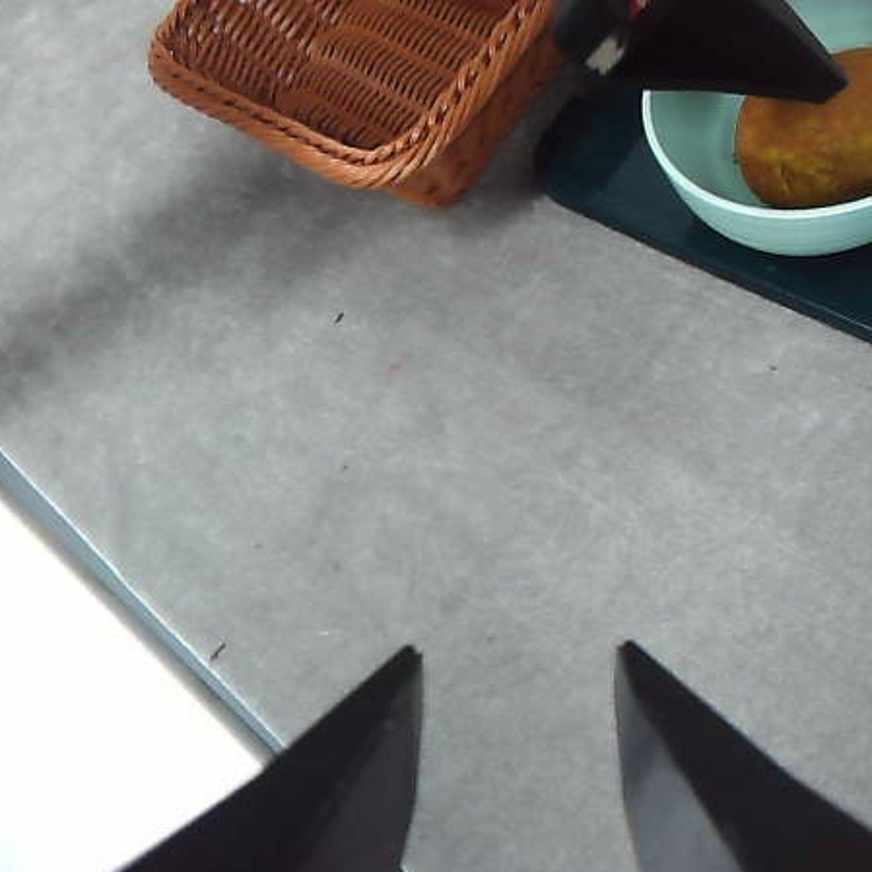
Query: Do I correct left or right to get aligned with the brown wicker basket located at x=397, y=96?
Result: left
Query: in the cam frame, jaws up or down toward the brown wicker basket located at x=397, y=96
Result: up
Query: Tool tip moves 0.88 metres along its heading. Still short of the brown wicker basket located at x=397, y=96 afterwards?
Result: no
